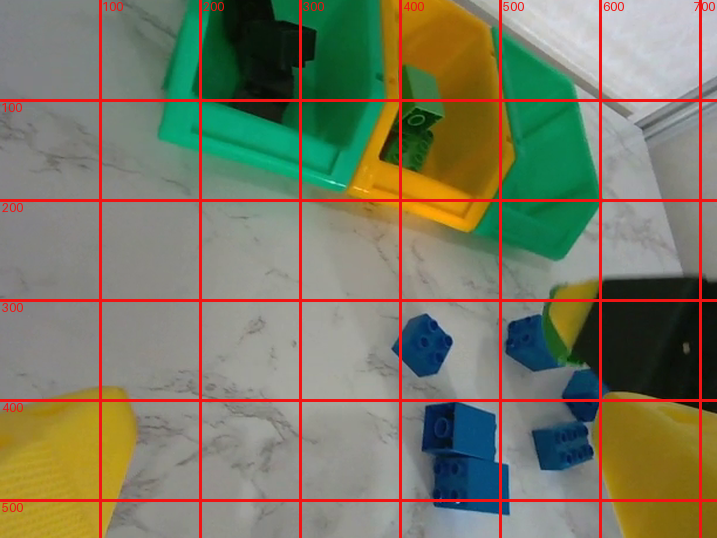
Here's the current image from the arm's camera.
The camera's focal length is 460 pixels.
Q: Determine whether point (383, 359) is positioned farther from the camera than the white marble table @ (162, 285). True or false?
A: True
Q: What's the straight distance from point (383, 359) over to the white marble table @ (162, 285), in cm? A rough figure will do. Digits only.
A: 15
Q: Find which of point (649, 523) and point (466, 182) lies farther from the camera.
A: point (466, 182)
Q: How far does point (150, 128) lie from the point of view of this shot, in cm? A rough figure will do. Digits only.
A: 28
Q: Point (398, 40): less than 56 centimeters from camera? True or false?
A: True
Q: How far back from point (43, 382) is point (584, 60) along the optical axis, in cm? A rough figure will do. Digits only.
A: 46
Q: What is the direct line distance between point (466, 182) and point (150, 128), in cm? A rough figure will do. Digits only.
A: 23
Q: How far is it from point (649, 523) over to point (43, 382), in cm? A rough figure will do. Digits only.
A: 24
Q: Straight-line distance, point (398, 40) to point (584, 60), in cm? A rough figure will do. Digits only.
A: 41
